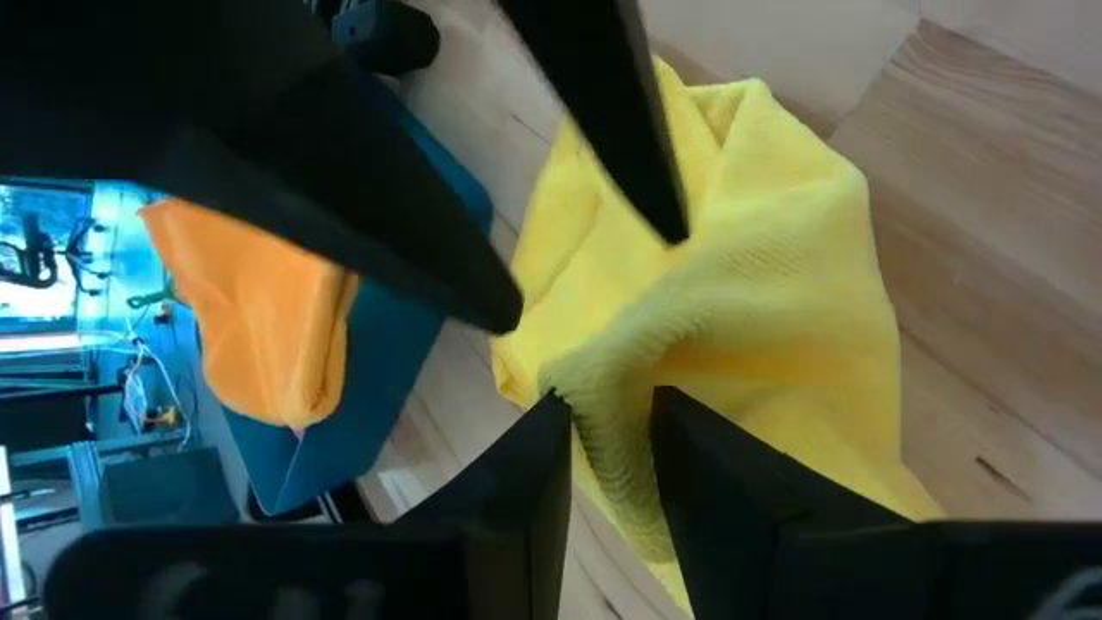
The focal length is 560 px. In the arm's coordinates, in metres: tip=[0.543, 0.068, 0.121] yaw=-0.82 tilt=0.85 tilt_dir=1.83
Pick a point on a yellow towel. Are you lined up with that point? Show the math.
Yellow towel: at (744, 317)
Where the gripper would land, going straight down: (607, 413)
Gap right in the image ≈ 0.012 m
Gap up in the image ≈ 0.019 m
Image right, in the arm's axes = (cos(yaw), sin(yaw)) = (cos(-0.82), sin(-0.82)) = (0.682, -0.731)
Image up, in the arm's axes = (-sin(yaw), cos(yaw)) = (0.731, 0.682)
Move = gap right · image right + gap up · image up = 0.012 · (0.682, -0.731) + 0.019 · (0.731, 0.682) = (0.022, 0.004) m
Goal = tip + move = (0.543, 0.068) + (0.022, 0.004) = (0.565, 0.072) m
Length of the move = √(0.022² + 0.004²) = 0.022 m
Lined up (within 0.02 m)? 0.022 ≥ 0.02, so no
